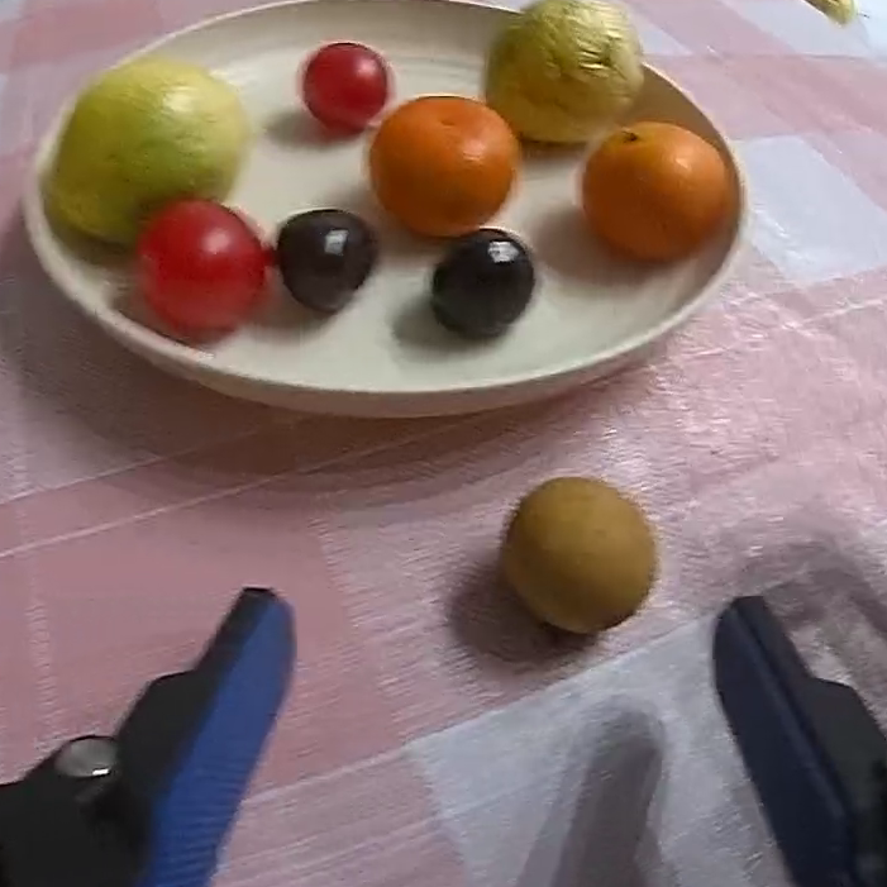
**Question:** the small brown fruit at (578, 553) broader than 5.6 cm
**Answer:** No

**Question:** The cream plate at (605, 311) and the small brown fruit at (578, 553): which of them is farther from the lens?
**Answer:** Of the cream plate at (605, 311) and the small brown fruit at (578, 553), the one farther from the camera is the cream plate.

